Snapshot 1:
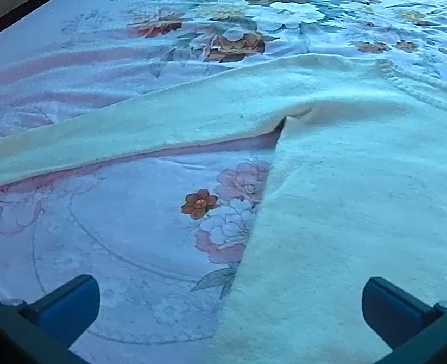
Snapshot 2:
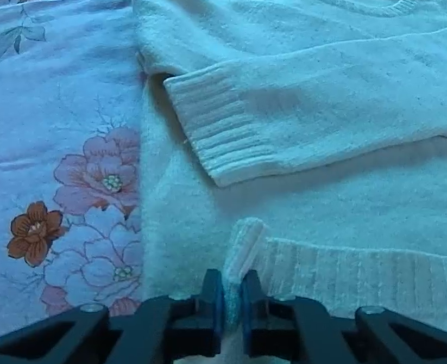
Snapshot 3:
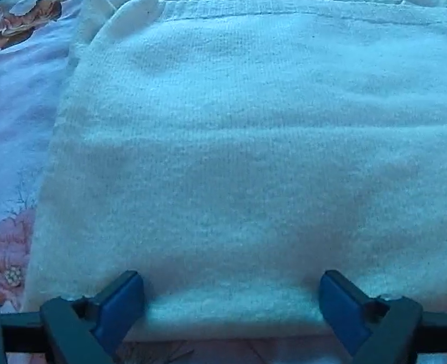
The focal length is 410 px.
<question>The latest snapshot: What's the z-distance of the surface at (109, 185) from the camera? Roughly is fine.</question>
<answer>19 cm</answer>
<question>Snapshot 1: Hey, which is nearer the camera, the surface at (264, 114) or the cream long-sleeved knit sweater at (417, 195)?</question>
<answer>The cream long-sleeved knit sweater at (417, 195)</answer>
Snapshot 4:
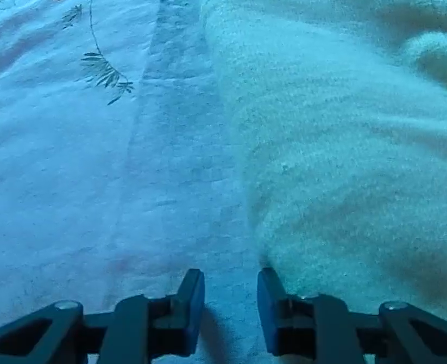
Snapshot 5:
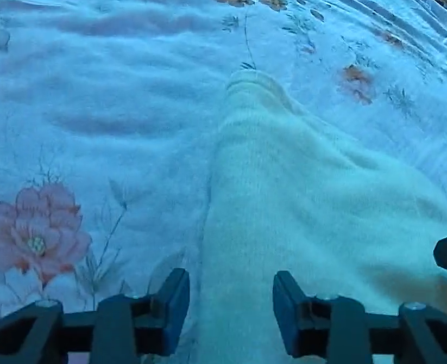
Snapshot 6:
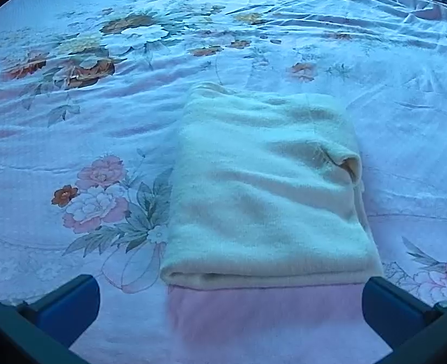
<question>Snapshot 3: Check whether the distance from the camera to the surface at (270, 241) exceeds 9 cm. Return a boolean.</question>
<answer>True</answer>
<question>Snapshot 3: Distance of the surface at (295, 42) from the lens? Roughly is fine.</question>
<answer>27 cm</answer>
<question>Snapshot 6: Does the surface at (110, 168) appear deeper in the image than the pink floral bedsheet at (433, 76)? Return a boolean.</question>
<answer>False</answer>
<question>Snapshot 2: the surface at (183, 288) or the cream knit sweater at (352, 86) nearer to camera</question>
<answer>The surface at (183, 288)</answer>
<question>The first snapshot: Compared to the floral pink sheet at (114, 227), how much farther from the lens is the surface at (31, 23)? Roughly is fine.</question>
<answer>39 cm</answer>
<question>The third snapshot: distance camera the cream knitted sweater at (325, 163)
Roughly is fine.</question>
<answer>19 cm</answer>
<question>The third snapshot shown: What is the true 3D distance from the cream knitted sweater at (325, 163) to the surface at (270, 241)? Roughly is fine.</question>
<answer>5 cm</answer>
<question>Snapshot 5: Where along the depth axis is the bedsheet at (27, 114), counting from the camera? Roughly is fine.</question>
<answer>24 cm</answer>
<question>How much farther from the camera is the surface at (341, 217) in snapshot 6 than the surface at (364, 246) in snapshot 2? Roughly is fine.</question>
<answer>18 cm</answer>
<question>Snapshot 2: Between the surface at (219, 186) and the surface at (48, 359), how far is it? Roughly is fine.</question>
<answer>14 cm</answer>
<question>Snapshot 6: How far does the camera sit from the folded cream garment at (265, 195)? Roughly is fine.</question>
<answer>37 cm</answer>
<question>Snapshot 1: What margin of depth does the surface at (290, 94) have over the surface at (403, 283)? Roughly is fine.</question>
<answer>19 cm</answer>
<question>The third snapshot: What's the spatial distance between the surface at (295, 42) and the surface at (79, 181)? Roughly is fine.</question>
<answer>18 cm</answer>
